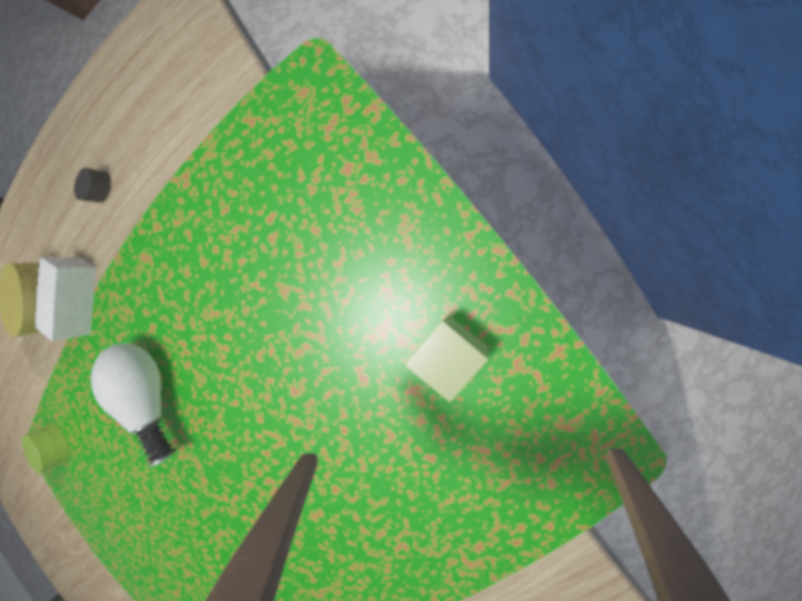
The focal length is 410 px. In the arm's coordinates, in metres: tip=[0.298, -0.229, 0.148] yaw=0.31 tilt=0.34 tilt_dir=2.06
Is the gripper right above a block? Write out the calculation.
Block: at (449, 358)
Where the gripper would land: (471, 392)
Gap right in the image ≈ -0.010 m
Gap up in the image ≈ 0.025 m
Image right, in the arm's axes = (cos(yaw), sin(yaw)) = (cos(0.31), sin(0.31)) = (0.952, 0.305)
Image up, in the arm's axes = (-sin(yaw), cos(yaw)) = (-0.305, 0.952)
Move = gap right × image right + gap up × image up = -0.010 × (0.952, 0.305) + 0.025 × (-0.305, 0.952) = (-0.017, 0.021) m
Goal = tip + move = (0.298, -0.229) + (-0.017, 0.021) = (0.281, -0.208) m
Distance to move = √((-0.017)² + 0.021²) = 0.027 m
Lined up (within 0.02 m)? 0.027 ≥ 0.02, so no
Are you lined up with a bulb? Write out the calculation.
Bulb: at (132, 395)
Where the gripper would land: (471, 392)
Gap right in the image ≈ -0.205 m
Gap up in the image ≈ -0.005 m
Image right, in the arm's axes = (cos(yaw), sin(yaw)) = (cos(0.31), sin(0.31)) = (0.952, 0.305)
Image up, in the arm's axes = (-sin(yaw), cos(yaw)) = (-0.305, 0.952)
Move = gap right × image right + gap up × image up = -0.205 × (0.952, 0.305) + (-0.005) × (-0.305, 0.952) = (-0.194, -0.067) m
Goal = tip + move = (0.298, -0.229) + (-0.194, -0.067) = (0.104, -0.296) m
Distance to move = √((-0.194)² + (-0.067)²) = 0.205 m
Lined up (within 0.02 m)? 0.205 ≥ 0.02, so no
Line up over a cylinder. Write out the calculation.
Cylinder: at (92, 185)
Where the gripper would land: (471, 392)
Gap right in the image ≈ -0.268 m
Gap up in the image ≈ 0.134 m
Image right, in the arm's axes = (cos(yaw), sin(yaw)) = (cos(0.31), sin(0.31)) = (0.952, 0.305)
Image up, in the arm's axes = (-sin(yaw), cos(yaw)) = (-0.305, 0.952)
Move = gap right × image right + gap up × image up = -0.268 × (0.952, 0.305) + 0.134 × (-0.305, 0.952) = (-0.296, 0.046) m
Goal = tip + move = (0.298, -0.229) + (-0.296, 0.046) = (0.002, -0.183) m
Distance to move = √((-0.296)² + 0.046²) = 0.300 m
Lined up already (within 0.02 m)? 0.300 ≥ 0.02, so no
